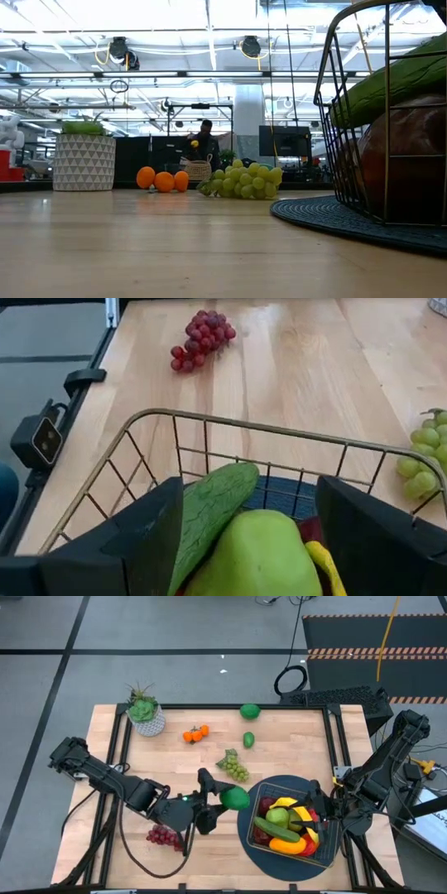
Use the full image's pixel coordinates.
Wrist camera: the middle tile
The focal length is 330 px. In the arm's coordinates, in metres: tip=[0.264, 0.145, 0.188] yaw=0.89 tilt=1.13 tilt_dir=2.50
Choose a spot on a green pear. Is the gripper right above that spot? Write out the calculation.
Green pear: at (257, 563)
Going straight down, the gripper lands at: (252, 583)
Offset right in the picture ≈ 0.003 m
Offset up in the picture ≈ 0.010 m
Picture right, in the arm's axes = (cos(yaw), sin(yaw)) = (cos(0.89), sin(0.89)) = (0.629, 0.777)
Picture up, in the arm's axes = (-sin(yaw), cos(yaw)) = (-0.777, 0.629)
Move = offset right · picture right + offset up · picture up = 0.003 · (0.629, 0.777) + 0.010 · (-0.777, 0.629) = (-0.006, 0.009) m
Goal = tip + move = (0.264, 0.145) + (-0.006, 0.009) = (0.258, 0.154) m
Distance to move = √((-0.006)² + 0.009²) = 0.011 m
Lined up (within 0.02 m)? 0.011 < 0.02, so yes
